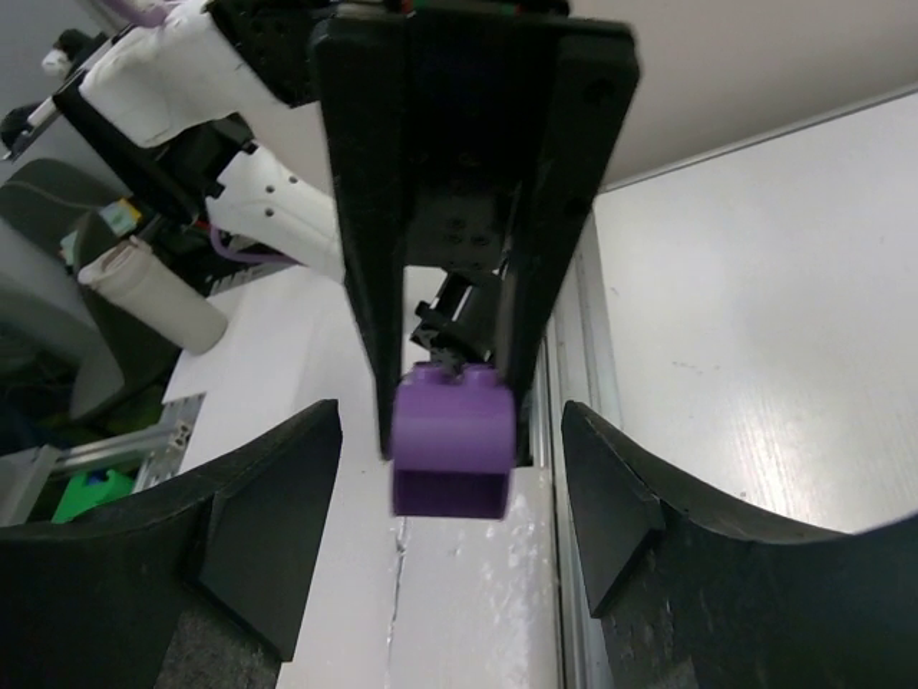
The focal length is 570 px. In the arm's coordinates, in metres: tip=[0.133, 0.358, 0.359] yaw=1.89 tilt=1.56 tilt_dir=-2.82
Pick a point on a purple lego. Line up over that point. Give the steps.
Purple lego: pixel (453, 424)
Where the gripper would land: (450, 413)
Error right in the image ≈ 0.001 m
Error up in the image ≈ -0.003 m
Image right, in the arm's axes = (cos(yaw), sin(yaw)) = (cos(1.89), sin(1.89)) = (-0.314, 0.949)
Image up, in the arm's axes = (-sin(yaw), cos(yaw)) = (-0.949, -0.314)
Move = error right * image right + error up * image up = 0.001 * (-0.314, 0.949) + (-0.003) * (-0.949, -0.314) = (0.003, 0.002) m
Goal = tip + move = (0.133, 0.358) + (0.003, 0.002) = (0.136, 0.360) m
Length of the move = sqrt(0.003^2 + 0.002^2) = 0.004 m
Already lined up (within 0.02 m)? 0.004 < 0.02, so yes
